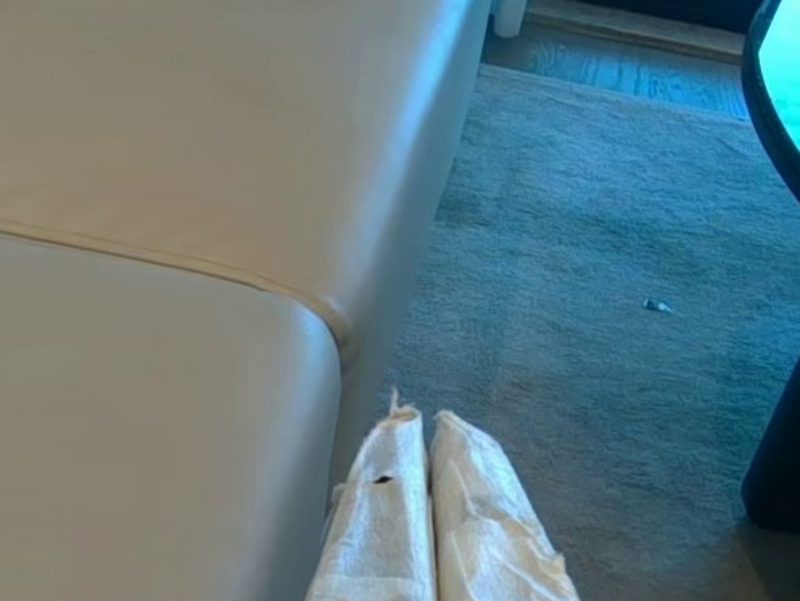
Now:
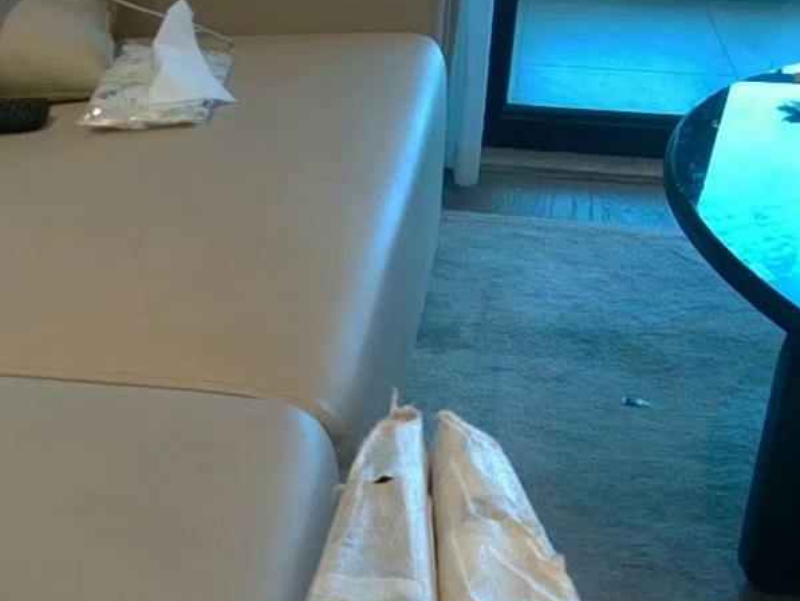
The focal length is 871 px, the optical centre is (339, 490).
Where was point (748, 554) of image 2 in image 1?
[752, 488]
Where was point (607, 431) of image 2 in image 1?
[623, 335]
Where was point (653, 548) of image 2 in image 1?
[654, 468]
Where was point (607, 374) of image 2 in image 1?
[631, 272]
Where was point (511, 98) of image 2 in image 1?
out of view
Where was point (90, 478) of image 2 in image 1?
[57, 369]
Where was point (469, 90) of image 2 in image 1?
out of view
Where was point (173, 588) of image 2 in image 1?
[143, 516]
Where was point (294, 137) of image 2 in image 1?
out of view
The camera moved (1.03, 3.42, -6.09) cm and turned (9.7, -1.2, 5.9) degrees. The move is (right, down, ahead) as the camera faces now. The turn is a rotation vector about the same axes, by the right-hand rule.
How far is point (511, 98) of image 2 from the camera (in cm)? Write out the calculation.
Match in image 1: out of view, so can't triangulate
Depth by eye ≈ 197.7 cm
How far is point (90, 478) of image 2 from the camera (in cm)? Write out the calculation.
Match in image 1: (57, 369)
Lens distortion: small
Without the rotation = (57, 369) rotated by (-9.7, 1.2, -5.9) degrees = (75, 546)
Parallax in y = 546 - 478 = 68 px
Pixels from centre = 546 - 490 = 56 px
Depth = (focal length · move down - pixels from centre · move ahead) / parallax = (871 · 3.42 - 56 · (-6.09)) / 68 = (2978.82 - (-341.04)) / 68 = 3319.86 / 68 = 48.8 cm
